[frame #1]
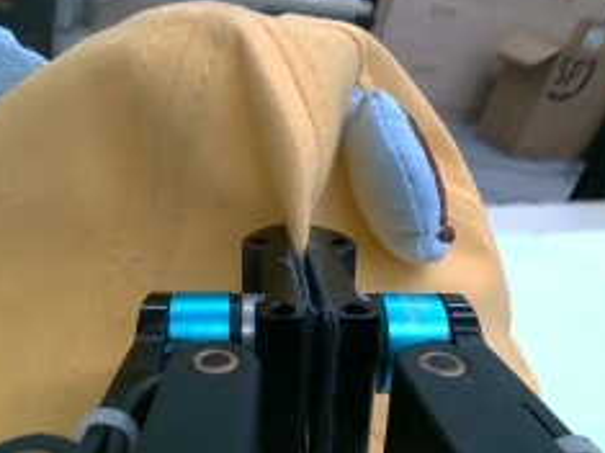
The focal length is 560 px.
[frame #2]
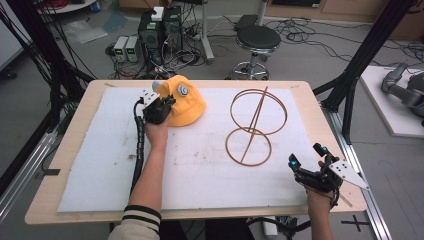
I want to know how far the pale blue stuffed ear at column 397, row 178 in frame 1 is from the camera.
about 5.4 in
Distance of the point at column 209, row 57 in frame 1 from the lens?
about 4.7 in
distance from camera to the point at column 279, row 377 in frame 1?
about 3.3 in
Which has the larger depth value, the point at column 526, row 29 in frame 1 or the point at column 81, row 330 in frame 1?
the point at column 526, row 29 in frame 1
